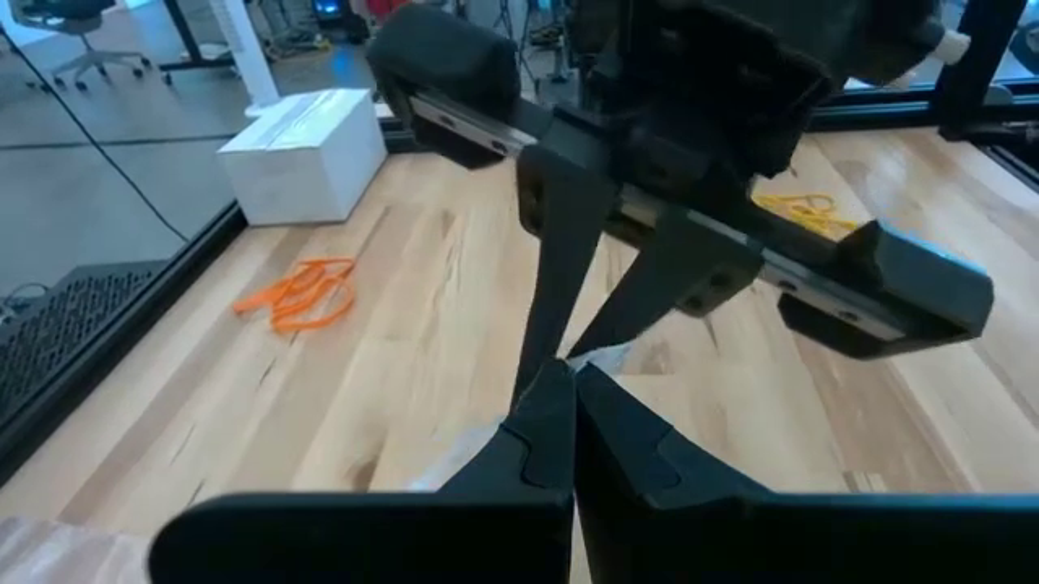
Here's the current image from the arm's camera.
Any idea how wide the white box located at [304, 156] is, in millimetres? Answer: About 169 mm.
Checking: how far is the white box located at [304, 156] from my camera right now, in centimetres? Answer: About 46.9 cm.
